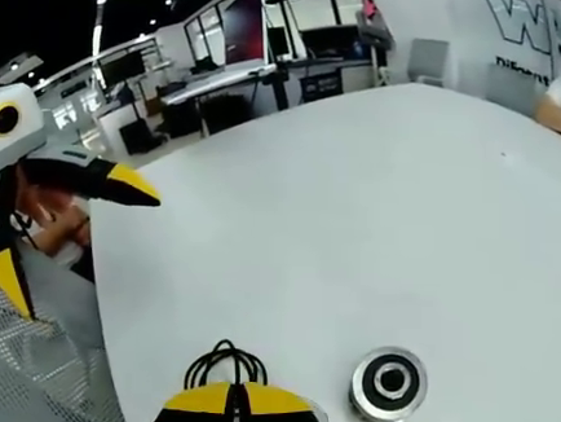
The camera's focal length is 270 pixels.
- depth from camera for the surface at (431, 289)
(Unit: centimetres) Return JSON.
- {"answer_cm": 17.4}
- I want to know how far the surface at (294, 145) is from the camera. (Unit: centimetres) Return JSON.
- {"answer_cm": 43.6}
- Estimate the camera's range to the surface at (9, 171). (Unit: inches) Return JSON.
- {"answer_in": 5.4}
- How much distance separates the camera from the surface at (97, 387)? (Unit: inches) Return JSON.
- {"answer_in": 5.4}
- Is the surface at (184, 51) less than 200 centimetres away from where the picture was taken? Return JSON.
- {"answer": false}
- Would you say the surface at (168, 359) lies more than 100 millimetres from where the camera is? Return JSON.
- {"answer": true}
